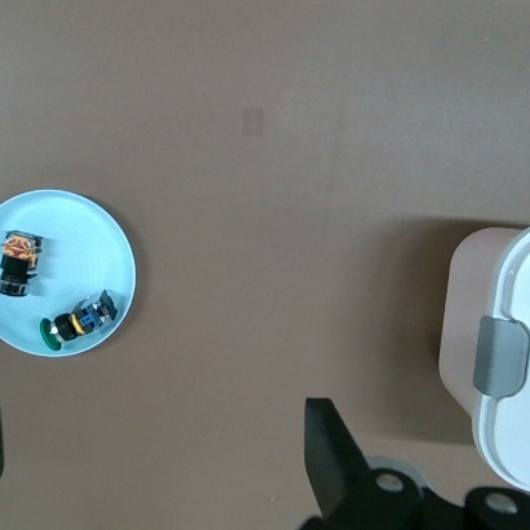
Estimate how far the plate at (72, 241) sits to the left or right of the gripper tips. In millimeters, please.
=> left by 120 mm
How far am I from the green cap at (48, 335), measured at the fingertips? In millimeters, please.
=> 417 mm
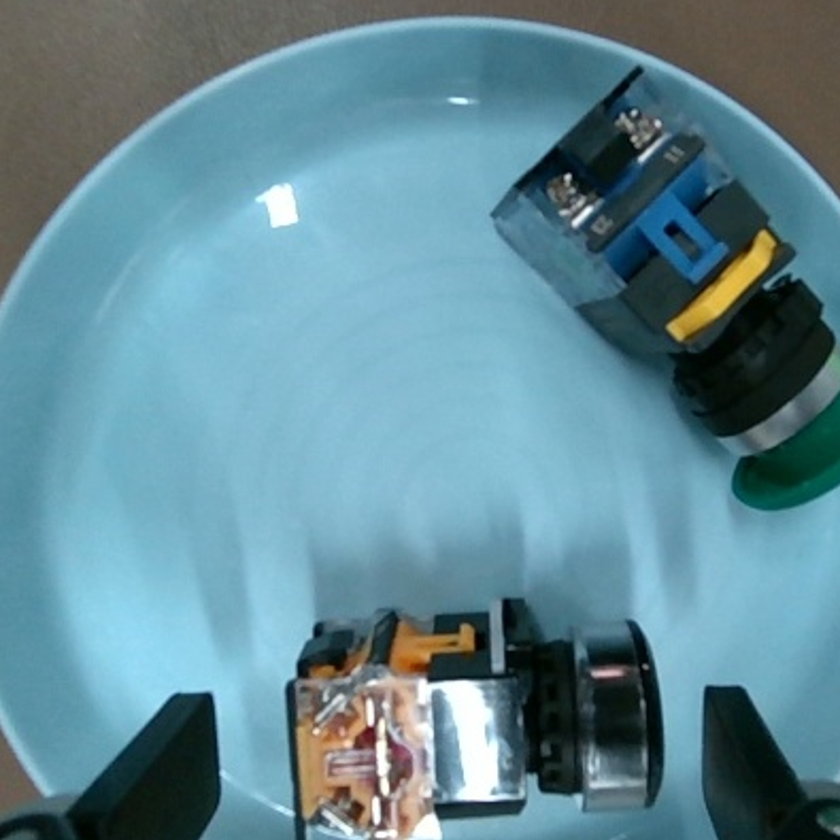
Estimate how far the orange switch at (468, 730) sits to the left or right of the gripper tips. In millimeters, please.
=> right by 2 mm
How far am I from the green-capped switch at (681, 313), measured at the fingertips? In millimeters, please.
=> 89 mm
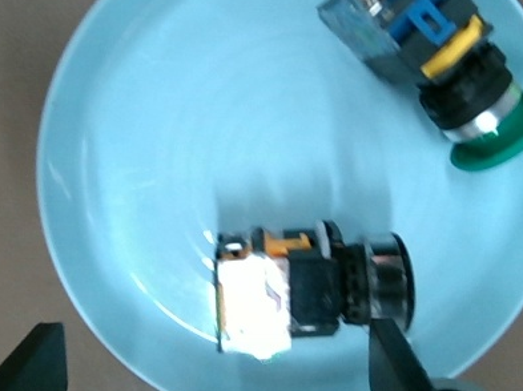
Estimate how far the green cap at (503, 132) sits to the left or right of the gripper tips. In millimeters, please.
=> right by 93 mm
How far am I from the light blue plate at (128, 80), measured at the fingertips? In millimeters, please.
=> 92 mm
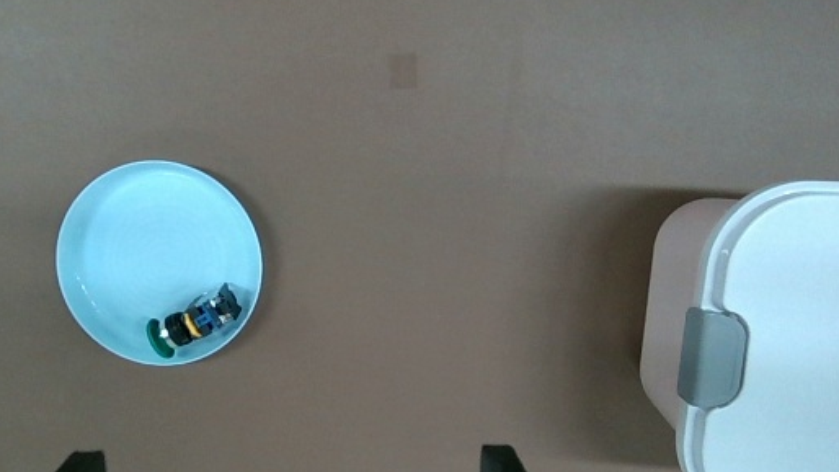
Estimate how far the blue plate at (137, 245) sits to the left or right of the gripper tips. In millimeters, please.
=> left by 173 mm
